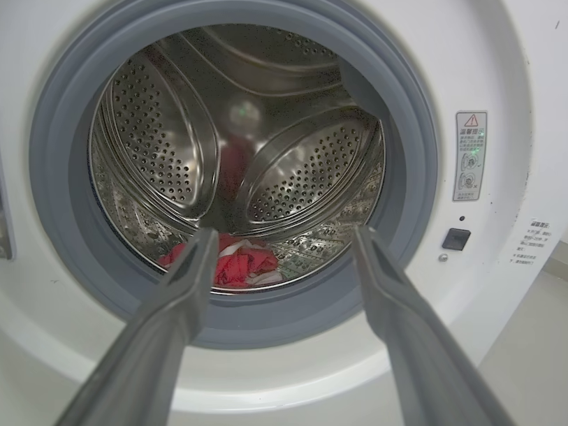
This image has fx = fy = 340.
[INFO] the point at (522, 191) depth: 12 in
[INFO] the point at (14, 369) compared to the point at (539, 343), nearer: the point at (14, 369)
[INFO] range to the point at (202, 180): 28 in
